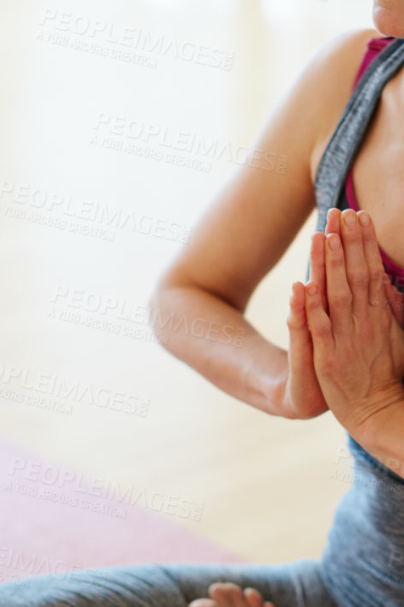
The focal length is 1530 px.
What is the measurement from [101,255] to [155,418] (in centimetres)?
78

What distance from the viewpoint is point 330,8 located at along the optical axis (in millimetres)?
5654

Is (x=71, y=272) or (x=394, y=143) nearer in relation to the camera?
(x=394, y=143)

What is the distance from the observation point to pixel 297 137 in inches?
66.0

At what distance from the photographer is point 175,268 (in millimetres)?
1765

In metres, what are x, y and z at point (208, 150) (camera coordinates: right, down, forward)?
(0.02, -0.40, 4.03)

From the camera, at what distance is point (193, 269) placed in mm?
1751

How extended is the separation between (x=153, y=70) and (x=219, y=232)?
3.21m

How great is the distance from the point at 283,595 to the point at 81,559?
1.67ft

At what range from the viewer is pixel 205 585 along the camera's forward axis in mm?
1728

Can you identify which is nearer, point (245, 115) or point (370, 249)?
point (370, 249)

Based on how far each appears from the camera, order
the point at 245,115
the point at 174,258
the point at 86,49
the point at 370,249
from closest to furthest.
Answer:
1. the point at 370,249
2. the point at 174,258
3. the point at 245,115
4. the point at 86,49

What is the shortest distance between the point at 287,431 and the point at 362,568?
0.92 meters

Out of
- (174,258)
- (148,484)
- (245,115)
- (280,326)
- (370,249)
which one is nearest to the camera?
(370,249)

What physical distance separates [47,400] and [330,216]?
131 centimetres

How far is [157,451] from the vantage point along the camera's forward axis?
2.50 m

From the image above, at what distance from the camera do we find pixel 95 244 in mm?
3392

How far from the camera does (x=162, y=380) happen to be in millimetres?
2761

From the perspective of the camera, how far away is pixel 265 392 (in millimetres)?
1609

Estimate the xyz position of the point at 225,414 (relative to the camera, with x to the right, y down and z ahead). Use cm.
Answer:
(4, 19, 264)

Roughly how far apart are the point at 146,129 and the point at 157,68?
71 centimetres

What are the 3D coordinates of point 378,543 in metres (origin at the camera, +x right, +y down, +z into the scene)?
(0.19, 0.26, 1.63)

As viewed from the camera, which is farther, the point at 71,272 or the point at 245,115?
the point at 245,115
